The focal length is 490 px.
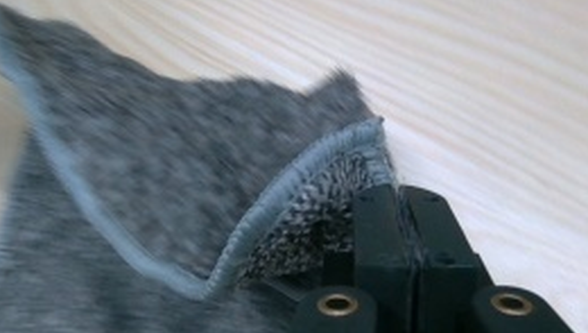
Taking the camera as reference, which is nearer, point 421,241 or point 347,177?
point 421,241

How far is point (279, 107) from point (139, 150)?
0.063 metres

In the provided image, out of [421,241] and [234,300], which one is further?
[234,300]

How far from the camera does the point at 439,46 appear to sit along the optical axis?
0.244 m

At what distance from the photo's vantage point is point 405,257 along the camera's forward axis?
80 millimetres

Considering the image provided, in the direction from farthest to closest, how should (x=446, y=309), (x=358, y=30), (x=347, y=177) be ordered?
(x=358, y=30) > (x=347, y=177) > (x=446, y=309)

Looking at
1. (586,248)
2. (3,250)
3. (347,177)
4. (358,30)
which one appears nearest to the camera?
(347,177)

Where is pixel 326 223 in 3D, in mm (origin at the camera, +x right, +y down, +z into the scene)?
(11, 18, 154)

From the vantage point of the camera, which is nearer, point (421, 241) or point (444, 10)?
point (421, 241)

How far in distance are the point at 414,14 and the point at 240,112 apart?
0.108 meters

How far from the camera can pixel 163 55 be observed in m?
0.264

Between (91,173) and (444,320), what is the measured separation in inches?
6.65

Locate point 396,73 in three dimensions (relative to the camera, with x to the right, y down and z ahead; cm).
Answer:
(5.1, -4.5, 23.8)

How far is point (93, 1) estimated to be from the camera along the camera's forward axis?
0.295 metres

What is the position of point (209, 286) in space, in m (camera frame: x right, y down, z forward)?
(-0.029, 0.042, 0.176)

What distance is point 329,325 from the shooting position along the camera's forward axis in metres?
0.066

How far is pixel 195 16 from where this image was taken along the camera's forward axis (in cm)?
27.7

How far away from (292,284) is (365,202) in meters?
0.078

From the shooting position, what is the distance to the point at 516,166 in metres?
0.200

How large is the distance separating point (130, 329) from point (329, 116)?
4.66 inches

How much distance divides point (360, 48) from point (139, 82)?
10.9 cm

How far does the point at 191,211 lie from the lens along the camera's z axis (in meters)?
0.200

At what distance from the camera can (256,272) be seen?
16.4 centimetres
